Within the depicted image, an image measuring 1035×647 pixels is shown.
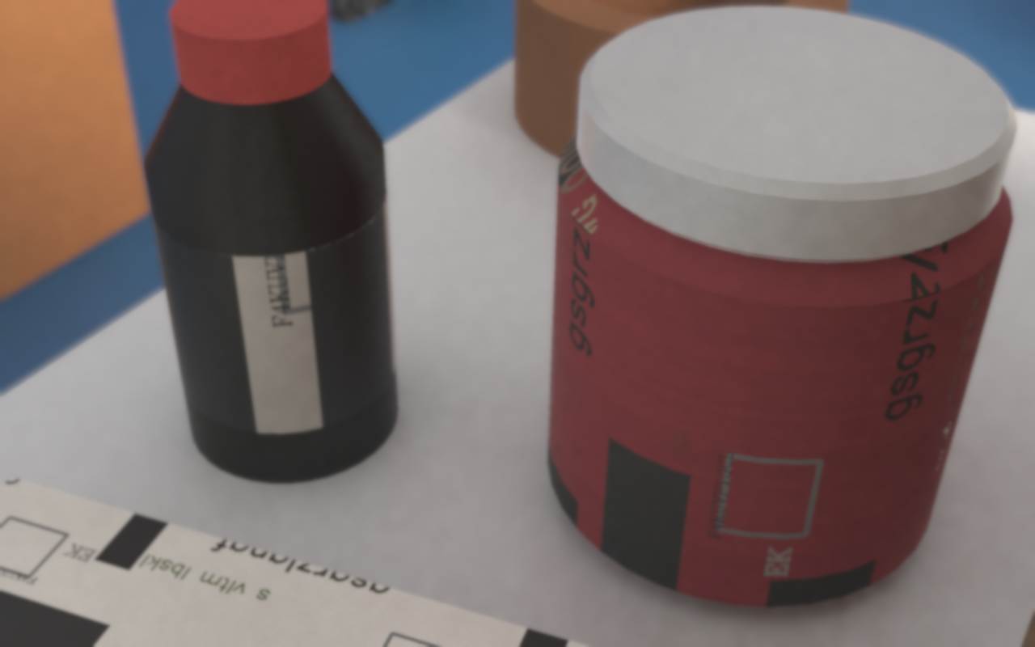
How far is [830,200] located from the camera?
200 mm

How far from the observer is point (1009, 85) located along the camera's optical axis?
6.343ft

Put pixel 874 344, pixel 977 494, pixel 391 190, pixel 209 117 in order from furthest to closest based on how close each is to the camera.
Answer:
1. pixel 391 190
2. pixel 977 494
3. pixel 209 117
4. pixel 874 344

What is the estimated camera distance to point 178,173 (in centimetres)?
24.7

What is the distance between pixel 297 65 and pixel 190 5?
0.086ft

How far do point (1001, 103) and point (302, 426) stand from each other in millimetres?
155

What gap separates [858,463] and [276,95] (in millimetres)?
128

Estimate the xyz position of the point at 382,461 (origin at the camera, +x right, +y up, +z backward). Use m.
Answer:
(-0.031, -0.032, -0.291)

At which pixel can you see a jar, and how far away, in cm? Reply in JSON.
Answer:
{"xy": [770, 296], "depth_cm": 20.8}

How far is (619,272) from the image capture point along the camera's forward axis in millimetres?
221

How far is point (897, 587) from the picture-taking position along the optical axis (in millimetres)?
262

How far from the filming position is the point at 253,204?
244 mm

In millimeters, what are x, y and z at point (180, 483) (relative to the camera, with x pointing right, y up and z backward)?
(-76, -36, -284)

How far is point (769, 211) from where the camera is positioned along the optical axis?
0.202 metres

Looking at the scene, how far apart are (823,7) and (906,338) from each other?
0.207 meters

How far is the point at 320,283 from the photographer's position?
25.7 cm

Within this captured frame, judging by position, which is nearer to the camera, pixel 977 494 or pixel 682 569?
pixel 682 569

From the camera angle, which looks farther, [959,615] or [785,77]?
[959,615]
